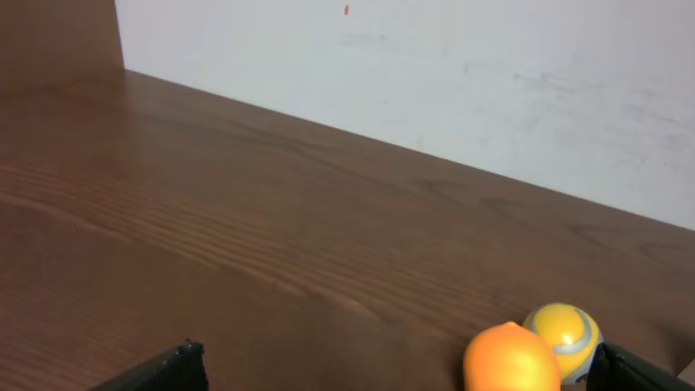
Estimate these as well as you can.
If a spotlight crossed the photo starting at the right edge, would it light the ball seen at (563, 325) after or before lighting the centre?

Before.

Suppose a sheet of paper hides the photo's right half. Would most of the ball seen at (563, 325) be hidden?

Yes.

